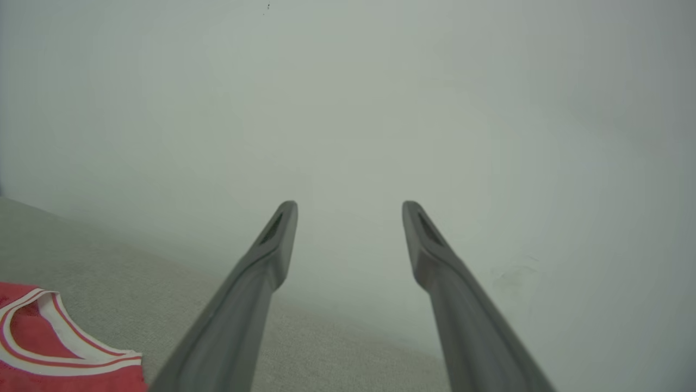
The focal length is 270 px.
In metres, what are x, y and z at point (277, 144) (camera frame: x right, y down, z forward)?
(-0.151, -0.106, 0.577)

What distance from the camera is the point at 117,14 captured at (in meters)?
0.577

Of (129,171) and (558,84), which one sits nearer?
(558,84)

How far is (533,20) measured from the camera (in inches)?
18.64

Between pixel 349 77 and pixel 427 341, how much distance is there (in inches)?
23.97

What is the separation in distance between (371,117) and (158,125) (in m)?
0.495

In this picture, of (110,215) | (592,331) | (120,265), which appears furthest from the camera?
(110,215)

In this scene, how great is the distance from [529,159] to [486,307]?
0.568 m

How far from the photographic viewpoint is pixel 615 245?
20.88 inches

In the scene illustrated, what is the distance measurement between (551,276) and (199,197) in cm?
80.7

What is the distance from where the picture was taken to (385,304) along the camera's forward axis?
1.980ft

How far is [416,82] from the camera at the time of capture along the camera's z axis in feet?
1.709

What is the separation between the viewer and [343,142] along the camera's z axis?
22.00 inches

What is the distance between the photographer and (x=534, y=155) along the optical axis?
517mm

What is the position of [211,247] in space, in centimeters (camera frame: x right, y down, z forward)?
(-32.8, 13.3, 63.7)

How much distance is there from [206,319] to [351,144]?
515 millimetres

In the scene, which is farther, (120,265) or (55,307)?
(120,265)

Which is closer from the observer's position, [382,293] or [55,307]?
[55,307]

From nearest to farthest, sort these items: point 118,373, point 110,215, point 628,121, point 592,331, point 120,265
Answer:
point 118,373 < point 120,265 < point 628,121 < point 592,331 < point 110,215

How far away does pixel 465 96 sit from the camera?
514 mm

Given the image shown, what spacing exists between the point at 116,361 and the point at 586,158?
31.03 inches

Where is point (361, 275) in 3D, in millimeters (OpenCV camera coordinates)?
(34, 187, 600)

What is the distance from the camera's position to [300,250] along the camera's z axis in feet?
1.991
